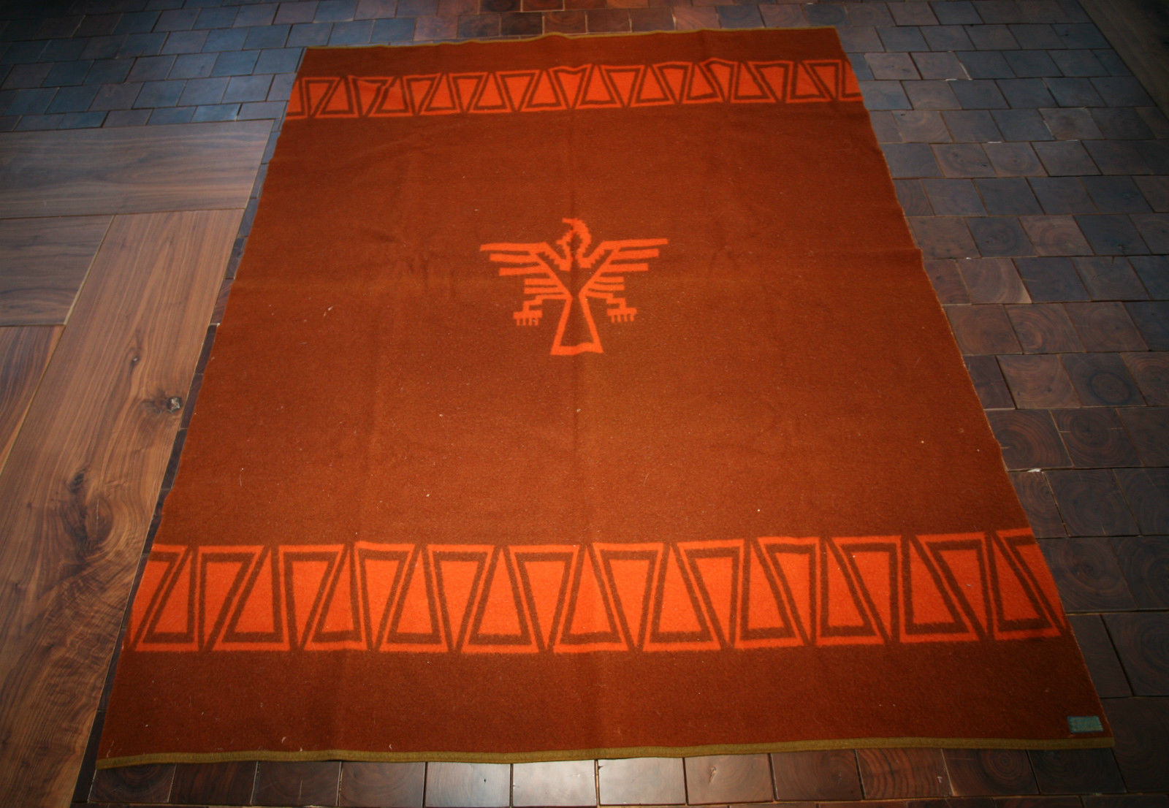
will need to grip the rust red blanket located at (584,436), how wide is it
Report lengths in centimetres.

139.5 centimetres

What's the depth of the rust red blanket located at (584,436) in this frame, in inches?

48.2 inches

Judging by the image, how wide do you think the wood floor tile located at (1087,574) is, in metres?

0.122 metres

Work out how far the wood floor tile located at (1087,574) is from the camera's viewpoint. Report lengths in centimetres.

111.9 centimetres

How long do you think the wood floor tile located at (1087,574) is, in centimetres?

18.1 centimetres

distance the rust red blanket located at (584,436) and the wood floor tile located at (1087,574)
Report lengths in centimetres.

83.8 centimetres

